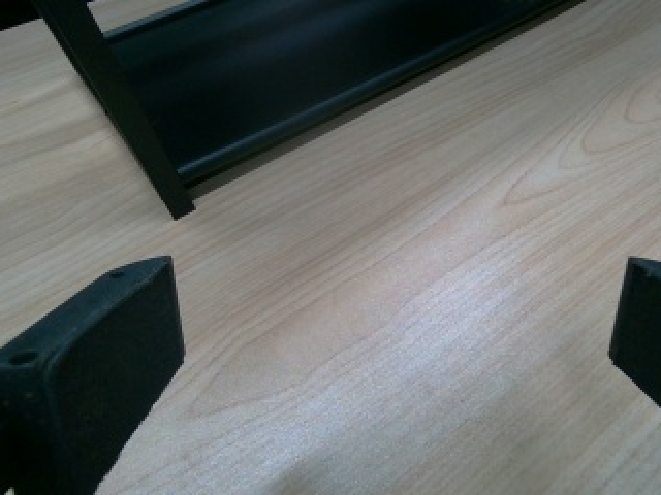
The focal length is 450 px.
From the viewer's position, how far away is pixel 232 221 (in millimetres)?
186

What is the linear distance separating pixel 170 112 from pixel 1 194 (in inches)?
3.58

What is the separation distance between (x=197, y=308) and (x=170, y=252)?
3.3 centimetres

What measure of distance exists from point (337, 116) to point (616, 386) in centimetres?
17.0

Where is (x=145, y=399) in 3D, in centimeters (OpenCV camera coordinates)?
(-3.2, 2.7, 8.0)

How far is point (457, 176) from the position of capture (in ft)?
0.608

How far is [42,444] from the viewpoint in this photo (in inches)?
2.30

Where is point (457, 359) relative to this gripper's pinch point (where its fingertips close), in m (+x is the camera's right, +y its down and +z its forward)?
(0.023, 0.025, 0.016)

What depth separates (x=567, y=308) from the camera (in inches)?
5.33

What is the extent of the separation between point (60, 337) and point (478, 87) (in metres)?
0.226

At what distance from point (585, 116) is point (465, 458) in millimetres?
169

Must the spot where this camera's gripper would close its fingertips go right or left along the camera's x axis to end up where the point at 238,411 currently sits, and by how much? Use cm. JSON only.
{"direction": "left", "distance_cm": 4.0}

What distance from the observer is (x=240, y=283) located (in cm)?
16.3

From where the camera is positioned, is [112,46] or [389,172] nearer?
[389,172]

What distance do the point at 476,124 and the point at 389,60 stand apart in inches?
2.68

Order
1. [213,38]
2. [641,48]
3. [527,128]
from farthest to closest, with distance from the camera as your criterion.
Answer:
[213,38]
[641,48]
[527,128]

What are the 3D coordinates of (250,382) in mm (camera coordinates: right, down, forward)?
(-24, 40, 135)

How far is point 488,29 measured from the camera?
260mm

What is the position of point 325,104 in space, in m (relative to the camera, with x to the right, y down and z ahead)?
(-0.002, -0.071, 0.222)

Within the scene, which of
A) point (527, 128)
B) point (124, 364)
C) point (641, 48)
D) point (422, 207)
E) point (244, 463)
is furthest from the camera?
point (641, 48)

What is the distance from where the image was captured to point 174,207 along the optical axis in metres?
0.188

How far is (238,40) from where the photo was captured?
0.305 meters

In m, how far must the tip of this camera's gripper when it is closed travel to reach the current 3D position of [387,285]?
0.040

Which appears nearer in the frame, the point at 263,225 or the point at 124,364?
the point at 124,364

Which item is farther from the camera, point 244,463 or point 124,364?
point 244,463

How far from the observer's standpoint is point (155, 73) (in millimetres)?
285

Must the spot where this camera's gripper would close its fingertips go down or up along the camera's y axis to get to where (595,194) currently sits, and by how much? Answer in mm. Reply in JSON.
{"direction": "up", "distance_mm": 28}
